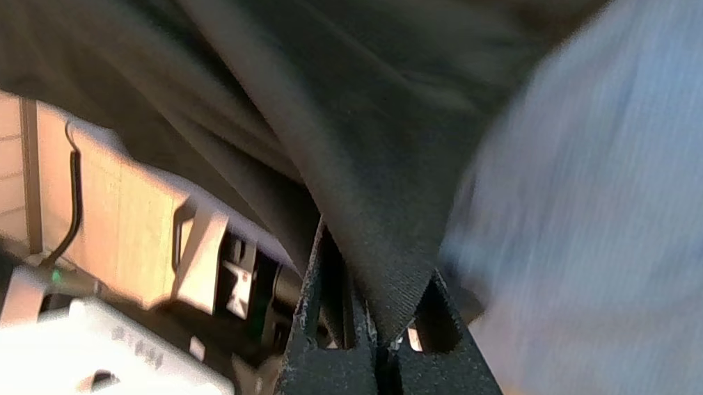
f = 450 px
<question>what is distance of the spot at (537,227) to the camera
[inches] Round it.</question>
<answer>7</answer>
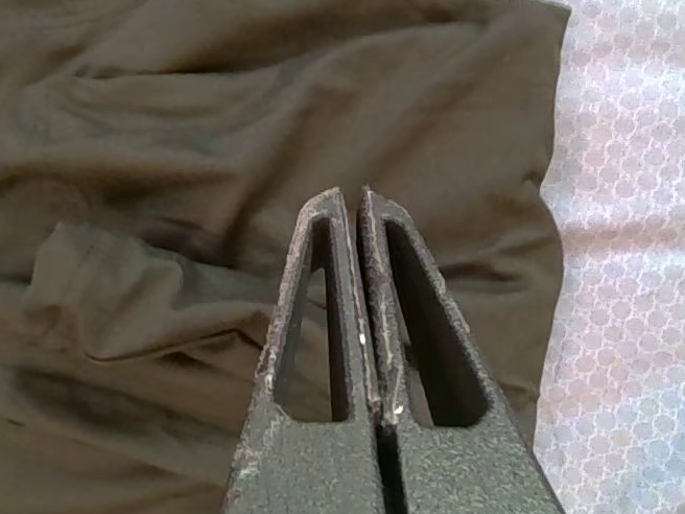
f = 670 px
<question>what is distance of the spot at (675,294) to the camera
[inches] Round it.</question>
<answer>10</answer>
